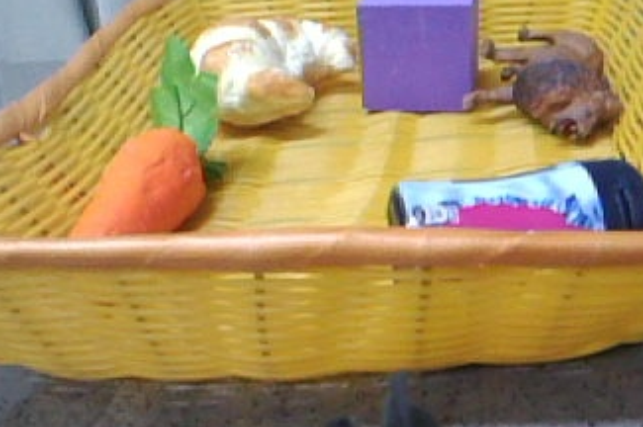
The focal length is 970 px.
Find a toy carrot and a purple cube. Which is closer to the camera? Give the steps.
Toy carrot: pixel (151, 186), depth: about 39.2 cm
Purple cube: pixel (418, 12), depth: about 49.8 cm
Comparison: 39.2 < 49.8
Closer to the camera: toy carrot
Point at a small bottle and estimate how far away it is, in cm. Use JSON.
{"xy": [586, 194], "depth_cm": 29.9}
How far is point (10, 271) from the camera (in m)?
0.27
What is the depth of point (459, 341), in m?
0.29
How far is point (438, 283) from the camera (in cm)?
26.3
